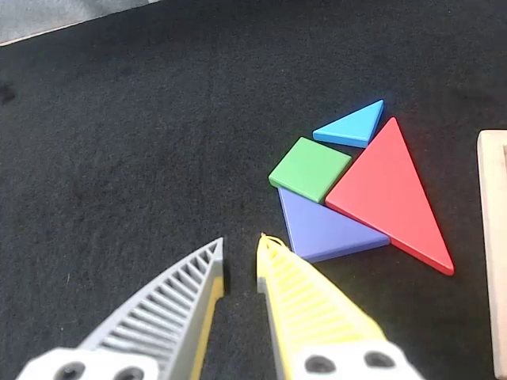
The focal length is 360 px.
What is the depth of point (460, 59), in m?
0.234
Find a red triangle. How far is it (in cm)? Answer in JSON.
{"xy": [390, 194], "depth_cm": 18.8}
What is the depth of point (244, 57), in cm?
29.6
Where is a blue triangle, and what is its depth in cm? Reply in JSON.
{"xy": [350, 127], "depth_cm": 21.9}
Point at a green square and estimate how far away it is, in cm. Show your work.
Pixel: (310, 166)
Opposite edges: (282, 159), (336, 180)
Span in the image = sqrt((336 - 282)^2 + (180 - 159)^2) = 58 px
True span ≈ 3.4 cm
Depth = focal length * true span / span in the image = 360 * 3.4 / 58 = 21.1 cm
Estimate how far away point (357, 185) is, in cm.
19.5
